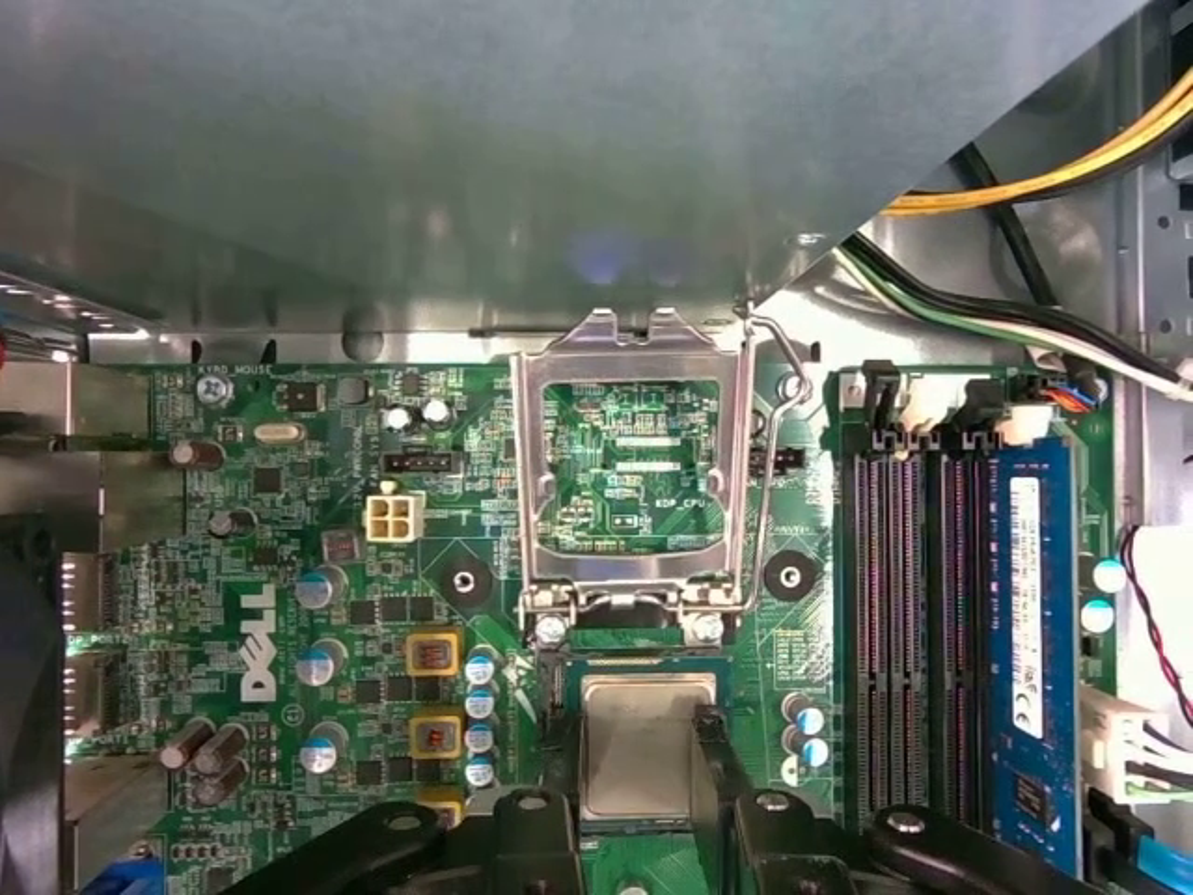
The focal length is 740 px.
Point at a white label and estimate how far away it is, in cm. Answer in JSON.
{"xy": [1026, 489], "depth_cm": 15.6}
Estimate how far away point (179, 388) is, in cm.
16.7
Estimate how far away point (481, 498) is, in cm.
17.0
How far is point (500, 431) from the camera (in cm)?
17.0
